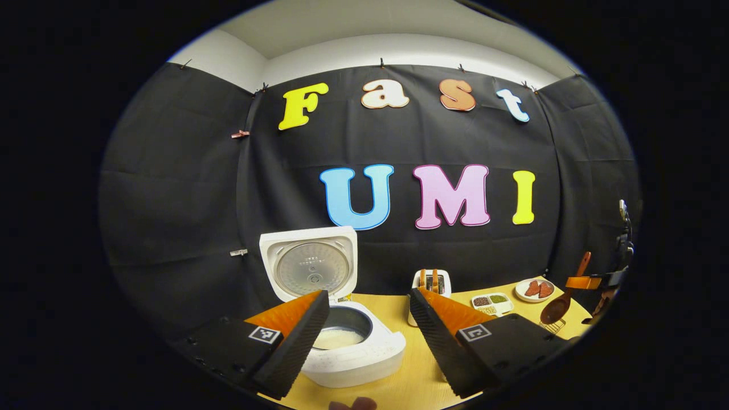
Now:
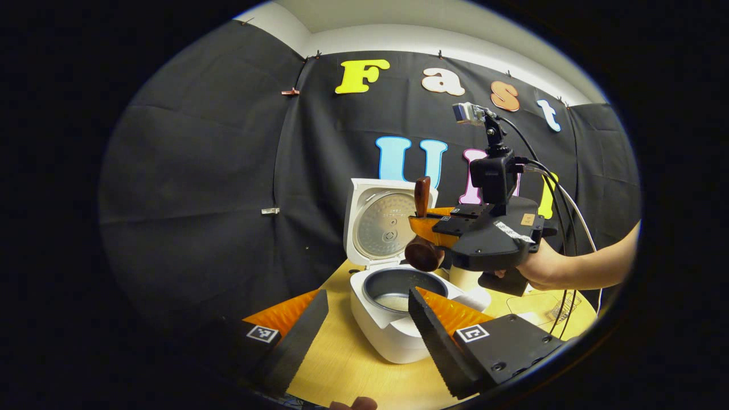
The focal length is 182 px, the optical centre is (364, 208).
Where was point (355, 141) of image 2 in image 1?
[302, 178]
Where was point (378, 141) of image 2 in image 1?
[322, 176]
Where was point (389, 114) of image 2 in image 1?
[330, 143]
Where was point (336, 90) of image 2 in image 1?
[279, 126]
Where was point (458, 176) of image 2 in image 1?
[410, 198]
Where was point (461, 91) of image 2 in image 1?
[405, 101]
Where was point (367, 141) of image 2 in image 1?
[312, 177]
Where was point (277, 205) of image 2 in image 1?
[245, 246]
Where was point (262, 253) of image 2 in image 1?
[239, 290]
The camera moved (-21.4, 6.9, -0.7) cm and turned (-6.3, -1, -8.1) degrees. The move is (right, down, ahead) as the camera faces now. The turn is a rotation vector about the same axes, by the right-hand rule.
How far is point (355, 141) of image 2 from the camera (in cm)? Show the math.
Match in image 1: (302, 178)
Lens distortion: too large to triangulate
Estimated depth ≈ 81.6 cm
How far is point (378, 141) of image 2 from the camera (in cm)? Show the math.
Match in image 1: (322, 176)
Lens distortion: too large to triangulate
Estimated depth ≈ 79.6 cm
